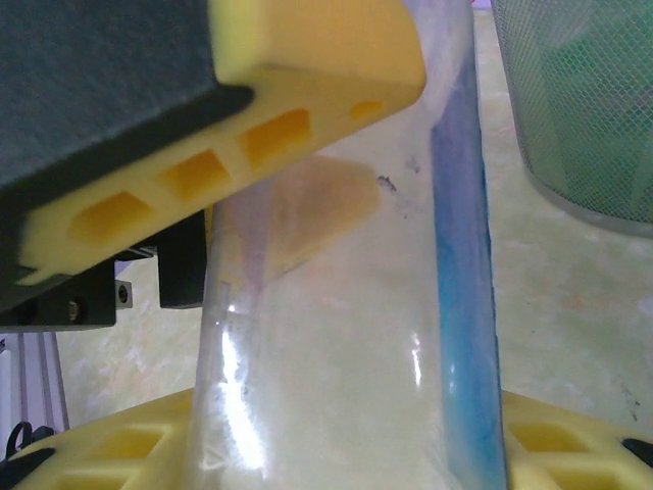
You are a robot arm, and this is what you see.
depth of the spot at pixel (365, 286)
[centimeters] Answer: The spot at pixel (365, 286) sits about 6.8 cm away.
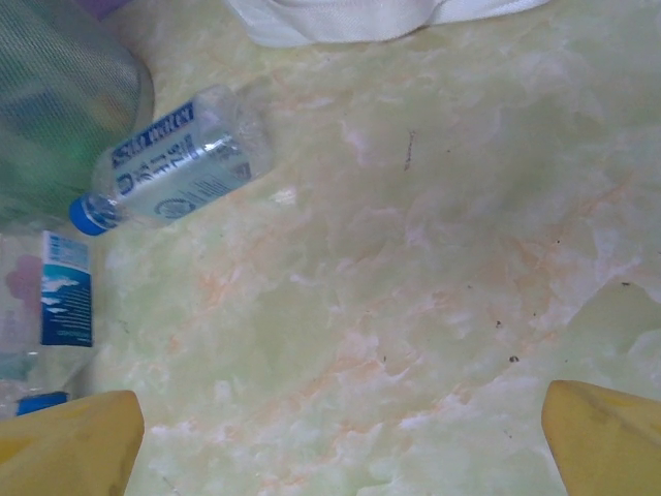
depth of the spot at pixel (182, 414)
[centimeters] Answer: The spot at pixel (182, 414) sits about 27.0 cm away.
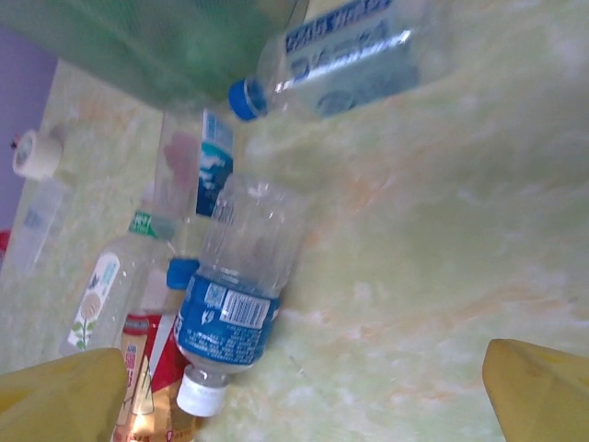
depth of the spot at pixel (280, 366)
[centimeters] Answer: The spot at pixel (280, 366) sits about 25.6 cm away.
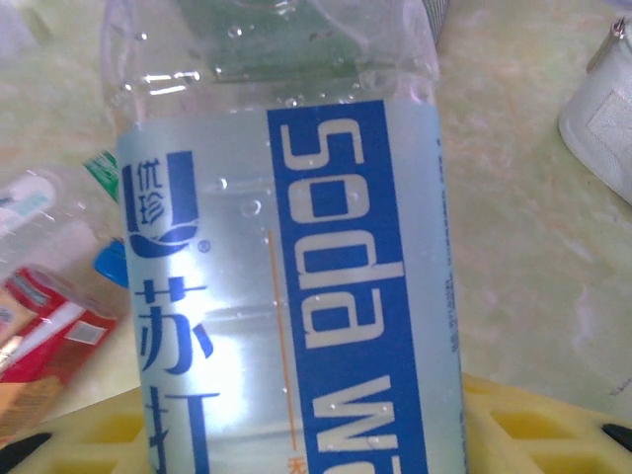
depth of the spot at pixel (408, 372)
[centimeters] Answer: The spot at pixel (408, 372) sits about 5.2 cm away.
